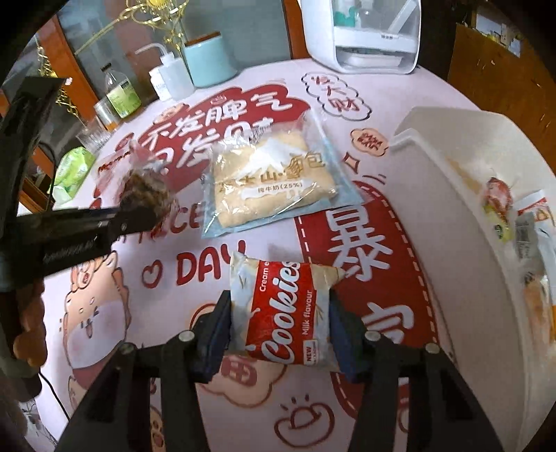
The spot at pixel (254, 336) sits 4 in from the camera.
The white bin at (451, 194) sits 3 in from the camera.
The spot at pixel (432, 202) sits 4 in from the camera.
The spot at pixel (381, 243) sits 7 in from the camera.
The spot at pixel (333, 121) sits 10 in from the camera.
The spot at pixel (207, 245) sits 8 in from the camera.
